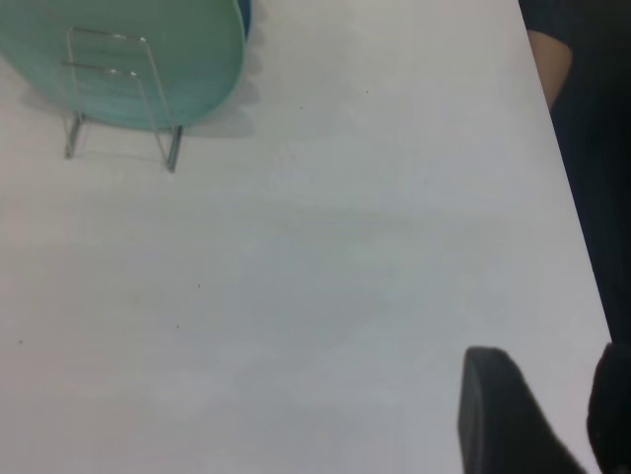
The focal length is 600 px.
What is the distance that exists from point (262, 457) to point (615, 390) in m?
0.32

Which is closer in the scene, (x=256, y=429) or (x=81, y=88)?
(x=256, y=429)

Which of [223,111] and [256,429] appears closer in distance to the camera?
[256,429]

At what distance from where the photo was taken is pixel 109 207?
1.592 feet

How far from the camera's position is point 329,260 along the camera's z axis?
1.586ft

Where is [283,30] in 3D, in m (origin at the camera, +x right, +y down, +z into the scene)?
(-0.027, -0.215, 0.611)

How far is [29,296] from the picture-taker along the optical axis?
0.44 m

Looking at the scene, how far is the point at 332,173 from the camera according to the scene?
1.731 feet

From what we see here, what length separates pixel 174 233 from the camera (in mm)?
480

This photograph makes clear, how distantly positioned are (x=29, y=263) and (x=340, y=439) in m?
0.26

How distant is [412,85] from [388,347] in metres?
0.28

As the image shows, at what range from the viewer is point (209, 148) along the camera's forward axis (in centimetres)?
52.7

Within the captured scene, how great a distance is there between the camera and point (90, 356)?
42.4cm

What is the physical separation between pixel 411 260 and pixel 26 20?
0.36m

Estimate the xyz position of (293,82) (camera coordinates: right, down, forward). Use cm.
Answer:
(-1.6, -15.3, 57.7)

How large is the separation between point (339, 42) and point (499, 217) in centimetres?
24.1

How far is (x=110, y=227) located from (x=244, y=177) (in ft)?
0.38

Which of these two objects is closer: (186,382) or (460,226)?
(186,382)

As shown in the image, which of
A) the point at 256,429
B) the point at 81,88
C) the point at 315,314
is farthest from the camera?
the point at 81,88

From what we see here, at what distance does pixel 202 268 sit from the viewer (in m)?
0.47

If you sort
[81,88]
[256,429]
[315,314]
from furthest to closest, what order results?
[81,88] > [315,314] > [256,429]

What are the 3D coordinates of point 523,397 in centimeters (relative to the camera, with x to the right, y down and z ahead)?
(3.6, 2.6, 10.1)

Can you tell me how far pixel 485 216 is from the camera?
1.714ft
